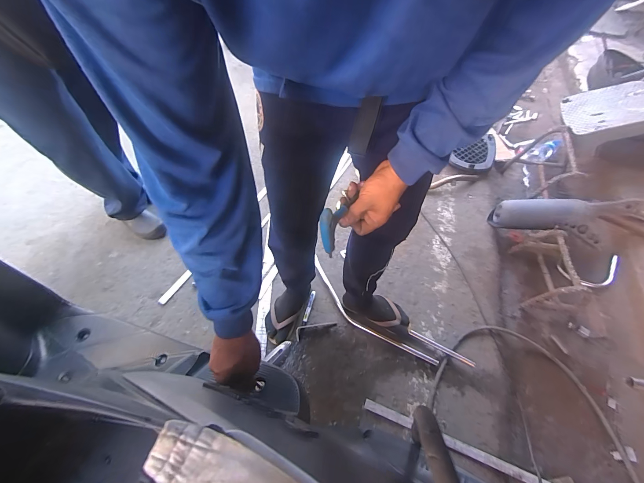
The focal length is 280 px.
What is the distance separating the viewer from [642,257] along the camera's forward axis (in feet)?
3.640

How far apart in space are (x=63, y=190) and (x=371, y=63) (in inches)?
62.31

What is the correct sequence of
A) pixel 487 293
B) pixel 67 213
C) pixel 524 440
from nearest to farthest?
pixel 524 440, pixel 487 293, pixel 67 213

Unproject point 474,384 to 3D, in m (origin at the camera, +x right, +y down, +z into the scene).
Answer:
(0.460, 0.432, 0.856)

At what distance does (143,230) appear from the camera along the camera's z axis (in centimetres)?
109.5

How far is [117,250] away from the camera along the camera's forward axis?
1087mm

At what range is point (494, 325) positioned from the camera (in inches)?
39.18

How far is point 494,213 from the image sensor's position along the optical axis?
1.218 metres

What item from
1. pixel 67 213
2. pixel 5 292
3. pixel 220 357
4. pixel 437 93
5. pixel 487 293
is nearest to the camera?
pixel 437 93

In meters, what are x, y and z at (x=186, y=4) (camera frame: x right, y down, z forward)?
(-0.096, -0.167, 0.200)

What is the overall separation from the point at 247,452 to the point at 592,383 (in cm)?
123.1

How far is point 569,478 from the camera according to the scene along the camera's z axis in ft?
2.443

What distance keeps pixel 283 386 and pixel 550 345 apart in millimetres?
1052

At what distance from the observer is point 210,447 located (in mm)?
230

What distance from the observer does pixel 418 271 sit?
1.121m

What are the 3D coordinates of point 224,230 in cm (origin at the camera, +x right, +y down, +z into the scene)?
(-11.6, -1.3, 33.7)

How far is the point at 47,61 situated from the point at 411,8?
901 millimetres

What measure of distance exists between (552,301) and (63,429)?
1361mm

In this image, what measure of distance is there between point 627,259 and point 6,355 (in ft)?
6.376

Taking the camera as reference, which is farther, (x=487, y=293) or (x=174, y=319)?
(x=487, y=293)

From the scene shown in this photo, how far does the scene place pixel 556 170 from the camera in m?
1.506

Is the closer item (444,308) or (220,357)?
(220,357)

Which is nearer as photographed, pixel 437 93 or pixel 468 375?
pixel 437 93
